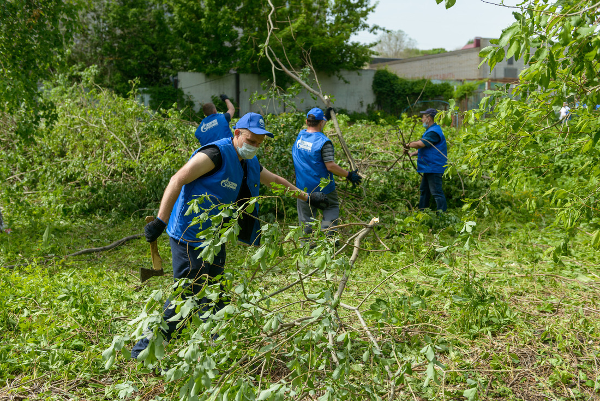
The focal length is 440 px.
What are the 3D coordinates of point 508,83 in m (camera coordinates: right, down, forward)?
(1.10, -0.62, 2.32)

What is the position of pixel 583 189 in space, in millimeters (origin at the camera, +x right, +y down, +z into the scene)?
(1565, -59, 2416)

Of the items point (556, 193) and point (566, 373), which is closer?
point (556, 193)

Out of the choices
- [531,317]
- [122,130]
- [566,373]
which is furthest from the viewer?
[122,130]

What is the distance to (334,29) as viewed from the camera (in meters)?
22.8

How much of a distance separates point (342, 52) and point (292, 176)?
62.7 feet

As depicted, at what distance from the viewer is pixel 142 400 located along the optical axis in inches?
103

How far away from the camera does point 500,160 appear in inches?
106

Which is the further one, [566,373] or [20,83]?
[20,83]

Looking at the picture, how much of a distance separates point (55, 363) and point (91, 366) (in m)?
0.24

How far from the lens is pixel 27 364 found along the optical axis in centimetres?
289

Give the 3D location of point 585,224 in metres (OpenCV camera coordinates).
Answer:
(1.73, 0.15, 2.66)

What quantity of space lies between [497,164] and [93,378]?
2896 millimetres

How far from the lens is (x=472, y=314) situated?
3.28 meters

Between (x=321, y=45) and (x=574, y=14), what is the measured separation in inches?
843

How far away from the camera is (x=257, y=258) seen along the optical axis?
1.90 m

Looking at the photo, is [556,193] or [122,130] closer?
[556,193]

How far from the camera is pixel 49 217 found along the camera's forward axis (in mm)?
6203

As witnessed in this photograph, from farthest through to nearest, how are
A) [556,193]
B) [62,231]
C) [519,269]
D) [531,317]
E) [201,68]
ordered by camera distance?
1. [201,68]
2. [62,231]
3. [519,269]
4. [531,317]
5. [556,193]

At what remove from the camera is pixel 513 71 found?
3155cm

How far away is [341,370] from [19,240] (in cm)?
490

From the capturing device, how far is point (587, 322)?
10.7 feet

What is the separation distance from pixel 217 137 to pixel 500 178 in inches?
154
